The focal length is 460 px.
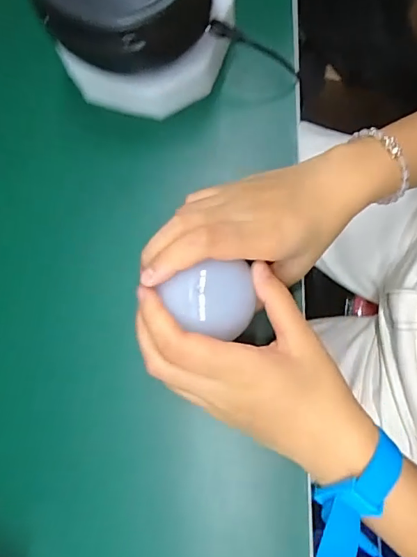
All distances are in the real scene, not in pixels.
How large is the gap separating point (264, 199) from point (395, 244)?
28.4 cm

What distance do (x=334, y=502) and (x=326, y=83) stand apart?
0.593m

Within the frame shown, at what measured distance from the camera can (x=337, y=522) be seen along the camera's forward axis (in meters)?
0.252

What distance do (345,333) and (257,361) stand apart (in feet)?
0.973

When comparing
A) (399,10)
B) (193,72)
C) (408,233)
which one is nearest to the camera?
(193,72)

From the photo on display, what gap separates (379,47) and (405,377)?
466 millimetres

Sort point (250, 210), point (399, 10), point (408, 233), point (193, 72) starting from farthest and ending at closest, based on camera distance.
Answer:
point (399, 10), point (408, 233), point (193, 72), point (250, 210)

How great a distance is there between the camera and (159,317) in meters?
0.246

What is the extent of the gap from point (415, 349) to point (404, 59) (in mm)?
424

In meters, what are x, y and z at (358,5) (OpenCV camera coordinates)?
(0.217, -0.393, 0.606)

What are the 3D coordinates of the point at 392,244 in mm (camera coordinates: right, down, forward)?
(208, -39, 494)

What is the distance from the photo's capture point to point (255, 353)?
9.79 inches

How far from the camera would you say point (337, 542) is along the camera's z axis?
0.246 meters

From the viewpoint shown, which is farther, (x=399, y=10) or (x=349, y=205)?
(x=399, y=10)

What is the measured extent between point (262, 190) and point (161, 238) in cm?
7.0

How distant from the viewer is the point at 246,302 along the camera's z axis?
0.875 feet

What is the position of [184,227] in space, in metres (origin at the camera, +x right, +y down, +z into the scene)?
(-0.012, -0.028, 0.251)

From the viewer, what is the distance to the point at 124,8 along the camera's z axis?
0.243 meters

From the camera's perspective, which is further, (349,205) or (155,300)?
(349,205)

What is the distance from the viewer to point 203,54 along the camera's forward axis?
0.973 feet

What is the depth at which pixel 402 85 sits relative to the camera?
61.8cm

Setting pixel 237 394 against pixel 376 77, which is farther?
pixel 376 77

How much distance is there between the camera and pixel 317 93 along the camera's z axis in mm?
673
